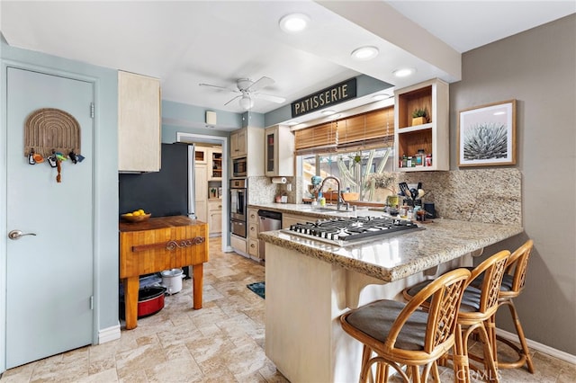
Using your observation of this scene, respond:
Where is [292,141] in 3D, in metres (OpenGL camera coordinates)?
(0.07, 0.84, -4.66)

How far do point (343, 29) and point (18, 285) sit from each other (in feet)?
8.93

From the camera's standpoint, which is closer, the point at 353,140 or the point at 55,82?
the point at 55,82

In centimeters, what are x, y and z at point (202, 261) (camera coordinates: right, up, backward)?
(-83, -68, -267)

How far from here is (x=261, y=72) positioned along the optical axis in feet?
10.0

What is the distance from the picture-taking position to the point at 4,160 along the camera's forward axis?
5.98 feet

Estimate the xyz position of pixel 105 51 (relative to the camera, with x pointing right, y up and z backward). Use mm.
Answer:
(-1291, 991, -1955)

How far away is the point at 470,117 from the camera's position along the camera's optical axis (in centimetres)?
242

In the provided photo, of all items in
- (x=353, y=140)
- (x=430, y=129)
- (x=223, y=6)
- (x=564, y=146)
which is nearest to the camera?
(x=223, y=6)

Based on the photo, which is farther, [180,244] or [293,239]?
[180,244]

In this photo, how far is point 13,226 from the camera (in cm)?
186

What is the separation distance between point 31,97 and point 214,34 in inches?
54.4

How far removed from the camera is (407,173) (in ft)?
9.74

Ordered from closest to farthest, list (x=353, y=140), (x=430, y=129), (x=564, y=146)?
(x=564, y=146)
(x=430, y=129)
(x=353, y=140)

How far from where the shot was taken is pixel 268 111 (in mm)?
4699

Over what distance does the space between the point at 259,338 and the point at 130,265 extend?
4.01ft

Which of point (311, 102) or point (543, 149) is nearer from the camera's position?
point (543, 149)

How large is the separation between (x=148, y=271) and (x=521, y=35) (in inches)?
141

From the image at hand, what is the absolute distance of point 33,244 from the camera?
192cm

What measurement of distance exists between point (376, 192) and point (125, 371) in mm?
3024

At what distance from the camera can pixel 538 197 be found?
2076mm

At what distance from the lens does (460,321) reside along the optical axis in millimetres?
1409

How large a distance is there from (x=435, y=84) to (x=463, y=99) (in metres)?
0.29
